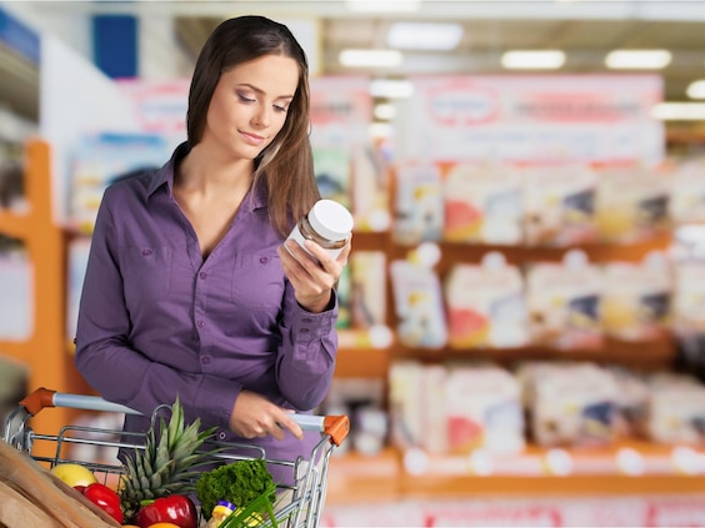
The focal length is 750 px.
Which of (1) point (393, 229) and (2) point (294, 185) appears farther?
(1) point (393, 229)

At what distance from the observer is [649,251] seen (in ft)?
11.0

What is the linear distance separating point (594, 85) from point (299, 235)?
2.39 meters

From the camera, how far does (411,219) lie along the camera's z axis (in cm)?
297

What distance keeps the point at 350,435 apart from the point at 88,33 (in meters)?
2.36

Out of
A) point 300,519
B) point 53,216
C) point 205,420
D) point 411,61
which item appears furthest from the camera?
point 411,61

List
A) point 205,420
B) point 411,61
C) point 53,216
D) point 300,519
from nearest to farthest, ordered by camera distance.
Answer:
point 300,519, point 205,420, point 53,216, point 411,61

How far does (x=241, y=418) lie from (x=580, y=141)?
2272 mm

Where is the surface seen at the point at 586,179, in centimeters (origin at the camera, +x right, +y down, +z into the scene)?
(92, -33, 296)

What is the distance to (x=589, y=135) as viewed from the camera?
10.3 feet

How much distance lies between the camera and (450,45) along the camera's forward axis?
484 centimetres

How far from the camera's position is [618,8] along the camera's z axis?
10.4ft

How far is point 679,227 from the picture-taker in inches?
121

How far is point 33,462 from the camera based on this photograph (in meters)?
1.03

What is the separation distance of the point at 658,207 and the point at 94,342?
234cm

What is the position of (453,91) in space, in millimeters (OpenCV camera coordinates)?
(419, -718, 3137)

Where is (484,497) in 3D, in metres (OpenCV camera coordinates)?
(0.55, 0.98, 3.16)

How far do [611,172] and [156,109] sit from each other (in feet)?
6.08

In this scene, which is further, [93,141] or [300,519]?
[93,141]

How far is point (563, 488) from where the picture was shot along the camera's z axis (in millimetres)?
3135

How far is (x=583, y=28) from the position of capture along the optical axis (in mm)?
5252

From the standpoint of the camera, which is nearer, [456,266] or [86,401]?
[86,401]

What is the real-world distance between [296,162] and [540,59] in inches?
200
